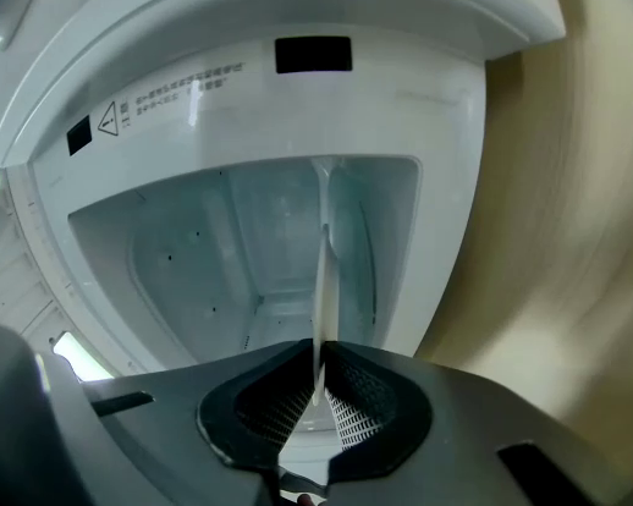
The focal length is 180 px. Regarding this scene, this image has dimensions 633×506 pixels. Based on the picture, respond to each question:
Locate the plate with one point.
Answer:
(323, 265)

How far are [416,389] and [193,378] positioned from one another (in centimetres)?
8.0

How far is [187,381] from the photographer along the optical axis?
0.051 meters

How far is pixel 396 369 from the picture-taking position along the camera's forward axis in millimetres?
65

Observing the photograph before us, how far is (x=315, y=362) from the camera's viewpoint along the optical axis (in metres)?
0.099

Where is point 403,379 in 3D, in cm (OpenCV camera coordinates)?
(3.3, 4.8, 5.8)

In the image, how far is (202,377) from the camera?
0.056 meters

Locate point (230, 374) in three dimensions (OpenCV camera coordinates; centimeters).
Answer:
(-3.3, 4.6, 6.0)

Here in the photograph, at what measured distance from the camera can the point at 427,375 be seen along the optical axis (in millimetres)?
59

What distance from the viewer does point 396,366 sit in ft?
0.224

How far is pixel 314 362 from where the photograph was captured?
9.9 centimetres

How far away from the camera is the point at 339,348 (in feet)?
0.304
